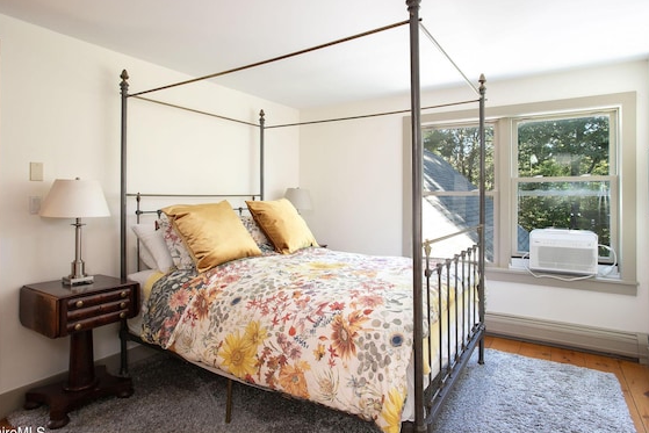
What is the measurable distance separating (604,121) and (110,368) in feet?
13.7

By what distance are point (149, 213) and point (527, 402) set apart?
2.81 metres

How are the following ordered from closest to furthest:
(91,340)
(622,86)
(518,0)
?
(518,0) < (91,340) < (622,86)

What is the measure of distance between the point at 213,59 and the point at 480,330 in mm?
2714

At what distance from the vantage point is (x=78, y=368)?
2.27 meters

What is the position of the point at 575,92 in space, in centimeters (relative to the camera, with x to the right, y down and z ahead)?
(200, -99, 308)

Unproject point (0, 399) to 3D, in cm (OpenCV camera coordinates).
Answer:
(-179, 101, 220)

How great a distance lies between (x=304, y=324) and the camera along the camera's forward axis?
177 cm

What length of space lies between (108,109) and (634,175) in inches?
151

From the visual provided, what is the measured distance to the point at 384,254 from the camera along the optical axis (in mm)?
3994

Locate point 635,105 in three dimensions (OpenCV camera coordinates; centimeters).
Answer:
(232, -83, 287)

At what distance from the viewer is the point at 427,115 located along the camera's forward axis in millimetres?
3727

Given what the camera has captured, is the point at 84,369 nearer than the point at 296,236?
Yes

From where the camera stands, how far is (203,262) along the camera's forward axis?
242cm

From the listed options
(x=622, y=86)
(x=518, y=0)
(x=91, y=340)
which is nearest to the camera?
(x=518, y=0)

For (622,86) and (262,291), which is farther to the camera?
(622,86)

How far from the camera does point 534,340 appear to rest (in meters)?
3.26

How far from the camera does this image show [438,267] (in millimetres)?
1889

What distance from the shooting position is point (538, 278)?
3.27 meters

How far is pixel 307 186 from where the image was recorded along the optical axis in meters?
4.46

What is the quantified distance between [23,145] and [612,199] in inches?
163

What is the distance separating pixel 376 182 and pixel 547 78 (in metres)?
1.73
